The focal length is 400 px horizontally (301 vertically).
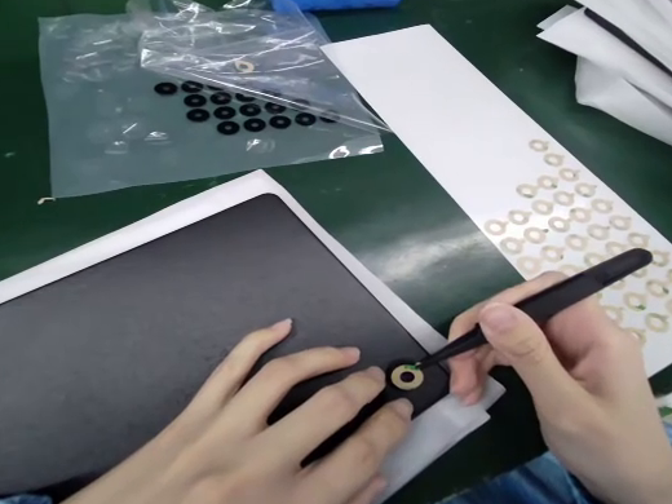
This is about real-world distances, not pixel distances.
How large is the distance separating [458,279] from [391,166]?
9.8 centimetres

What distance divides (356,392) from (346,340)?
1.55 inches

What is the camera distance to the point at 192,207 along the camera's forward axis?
21.8cm

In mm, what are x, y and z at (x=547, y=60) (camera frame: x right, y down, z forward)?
(167, -201, 284)

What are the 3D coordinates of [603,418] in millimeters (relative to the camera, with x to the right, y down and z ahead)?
(90, 73, 145)

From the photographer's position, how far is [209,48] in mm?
268

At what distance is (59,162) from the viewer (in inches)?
9.13

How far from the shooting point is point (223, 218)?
21.5 centimetres

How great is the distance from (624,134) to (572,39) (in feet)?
0.33

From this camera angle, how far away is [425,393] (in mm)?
188

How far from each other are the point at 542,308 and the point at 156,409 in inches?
6.65

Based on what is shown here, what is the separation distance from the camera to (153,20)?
25.7 centimetres

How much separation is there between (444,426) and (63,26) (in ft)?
1.33

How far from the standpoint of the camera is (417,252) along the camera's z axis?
8.97 inches

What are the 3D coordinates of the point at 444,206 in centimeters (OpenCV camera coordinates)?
(6.5, -3.7, 23.6)

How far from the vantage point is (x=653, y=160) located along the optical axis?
10.48 inches

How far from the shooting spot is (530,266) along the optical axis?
0.745 feet
